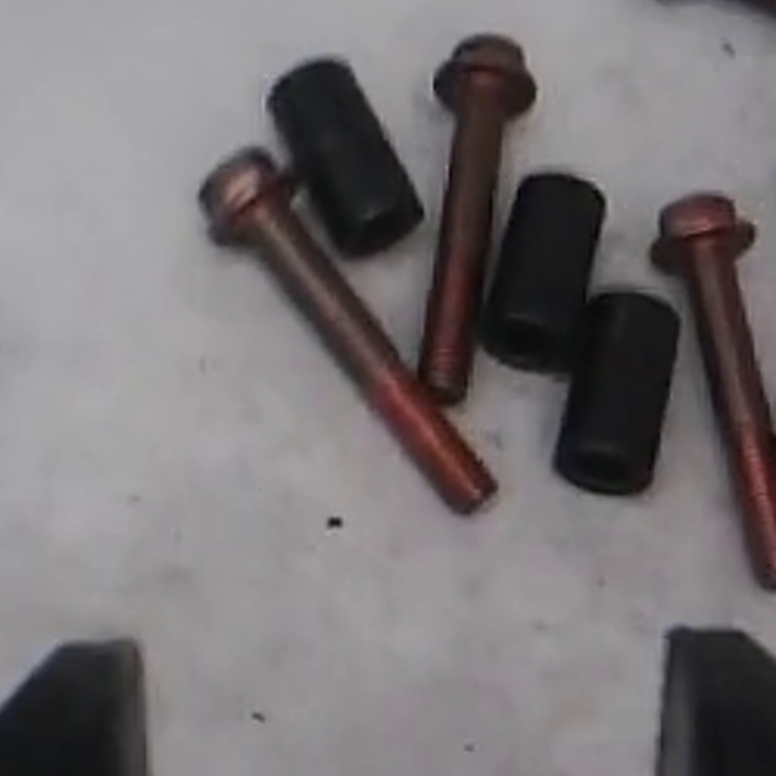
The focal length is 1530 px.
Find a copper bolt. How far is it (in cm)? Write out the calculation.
Location: (247, 194)
Opposite edges: (220, 170), (494, 485)
Span in the image = √((494 − 220)² + (485 − 170)²) = 417 px
True span ≈ 6.9 cm
Depth = focal length × true span / span in the image = 1530 × 6.9 / 417 = 25.3 cm
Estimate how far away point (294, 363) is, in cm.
25.9
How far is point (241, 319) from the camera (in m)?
0.260
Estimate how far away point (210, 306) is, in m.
0.260
